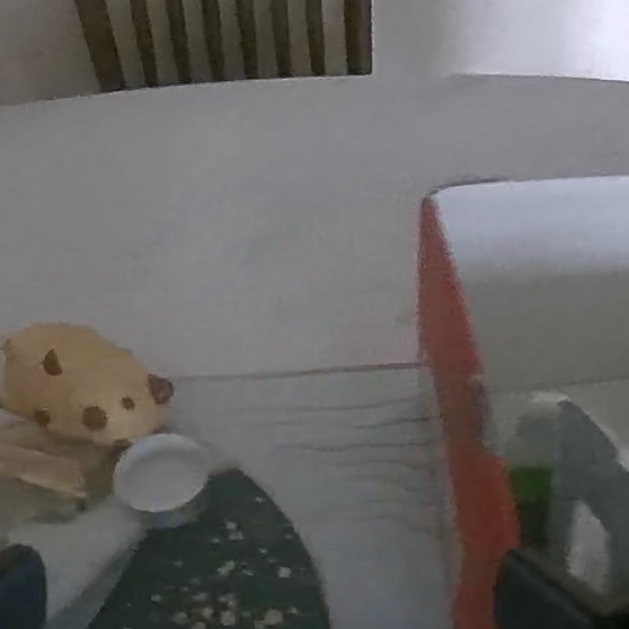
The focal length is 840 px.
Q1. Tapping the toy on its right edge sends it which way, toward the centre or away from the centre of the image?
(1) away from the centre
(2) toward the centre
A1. 1

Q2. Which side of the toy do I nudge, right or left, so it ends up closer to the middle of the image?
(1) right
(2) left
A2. 2

